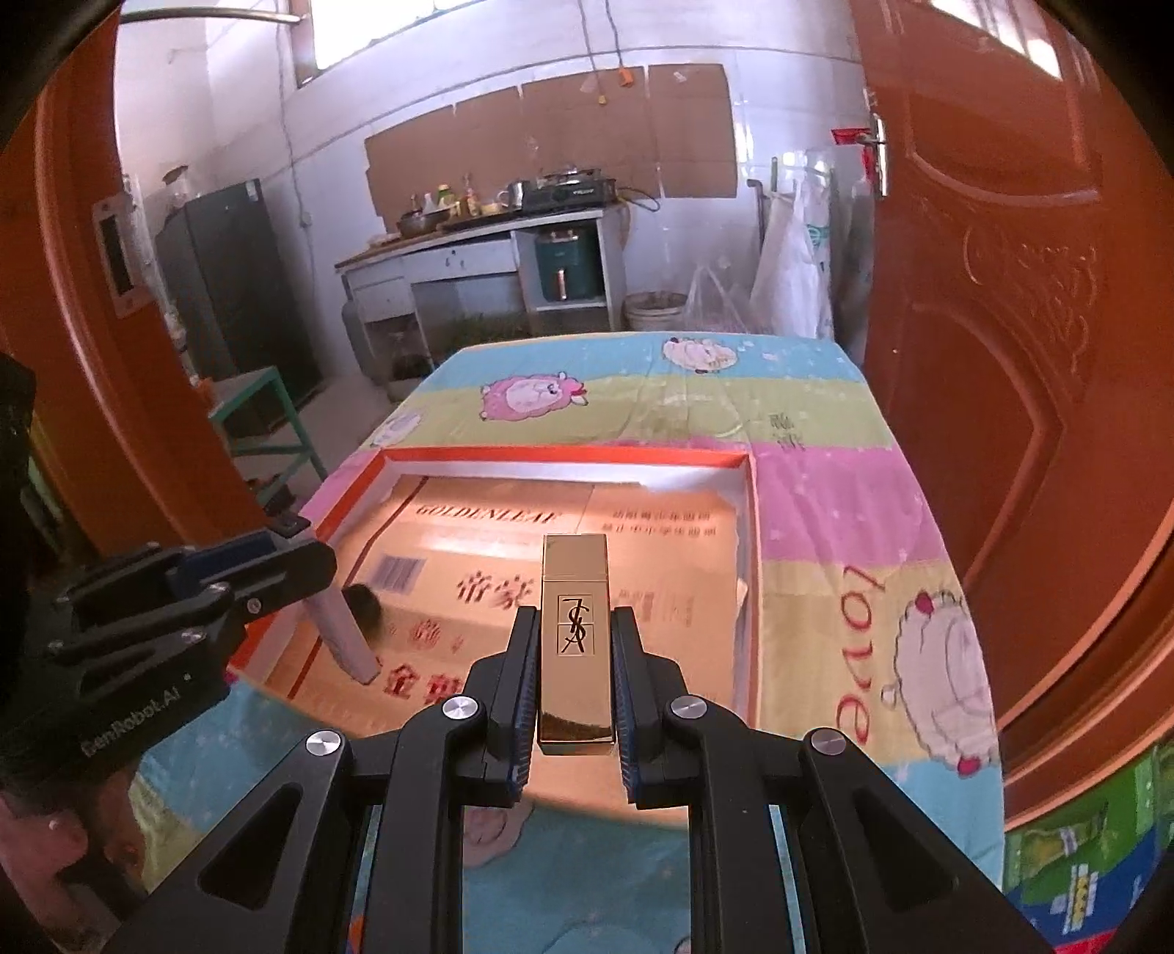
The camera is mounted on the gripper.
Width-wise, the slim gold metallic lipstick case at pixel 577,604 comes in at 0.017 meters.
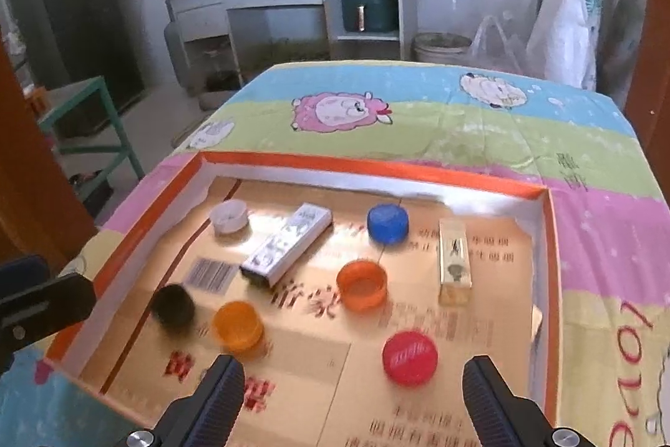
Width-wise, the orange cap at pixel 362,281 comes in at 0.029 meters.
